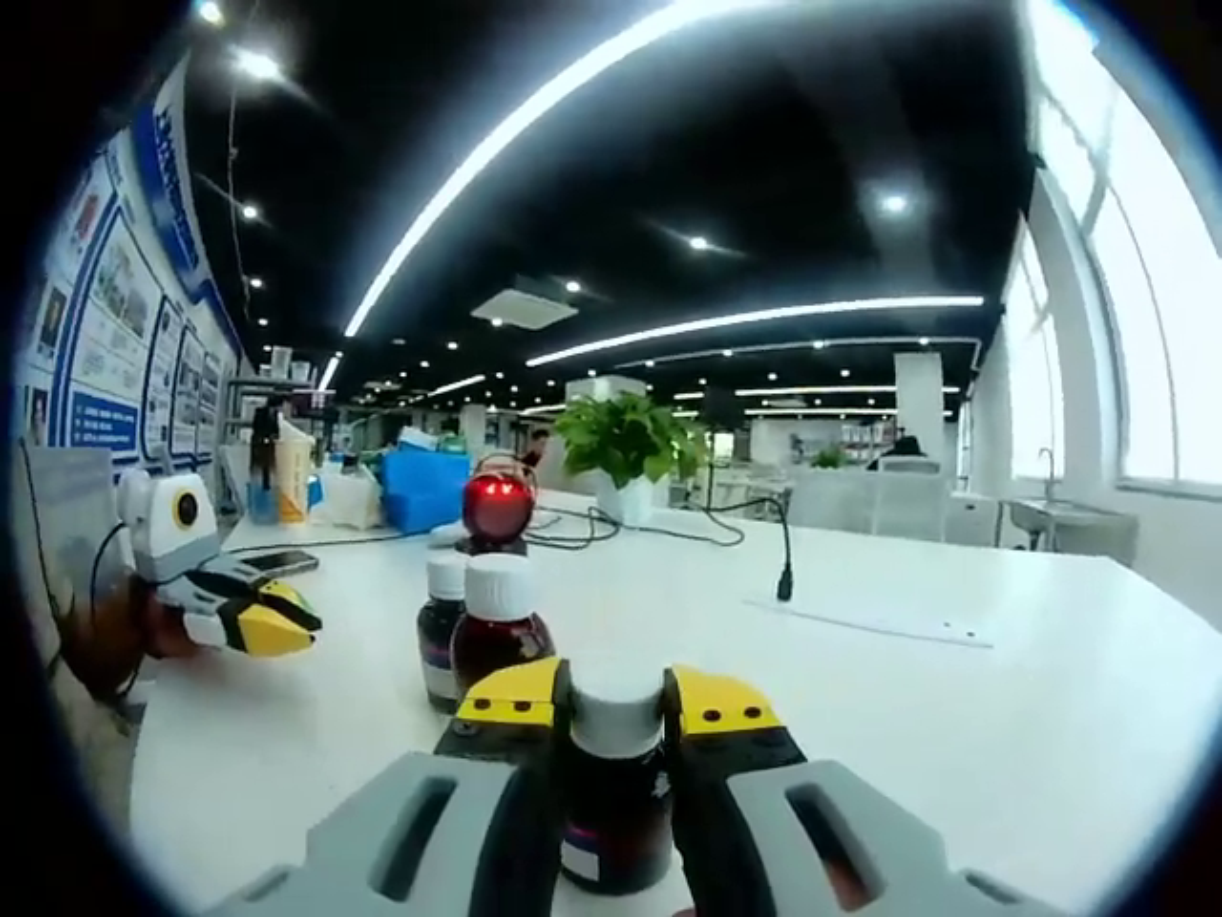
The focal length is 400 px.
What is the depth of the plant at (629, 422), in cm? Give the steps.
Physical size ≈ 18.7 cm
Edges: (626, 393), (635, 477)
Size in pixels = √((635 − 626)² + (477 − 393)²) = 84 px
Distance from the camera = focal length × physical size ÷ size in pixels = 400 × 18.7 ÷ 84 = 89.0 cm
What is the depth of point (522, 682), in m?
0.089
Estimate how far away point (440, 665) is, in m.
0.199
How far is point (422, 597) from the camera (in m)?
0.392
